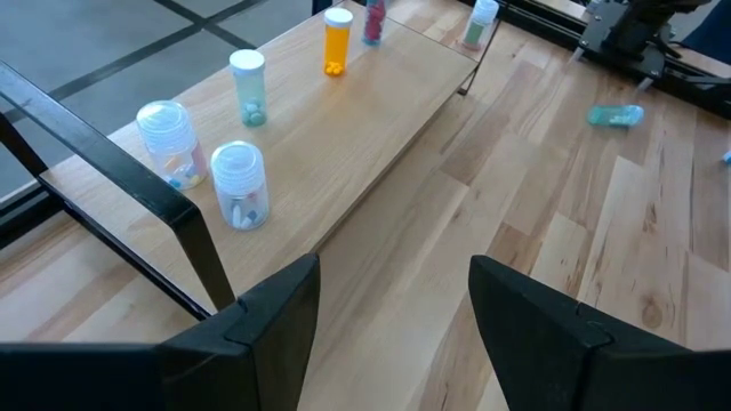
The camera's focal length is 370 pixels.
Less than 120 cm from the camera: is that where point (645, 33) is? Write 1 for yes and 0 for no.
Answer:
1
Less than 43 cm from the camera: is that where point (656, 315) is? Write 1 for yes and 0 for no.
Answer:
1
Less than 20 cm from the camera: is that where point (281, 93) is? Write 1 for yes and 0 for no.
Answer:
0
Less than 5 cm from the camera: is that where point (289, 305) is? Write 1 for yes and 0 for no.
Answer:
0
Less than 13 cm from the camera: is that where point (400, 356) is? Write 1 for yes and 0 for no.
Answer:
0
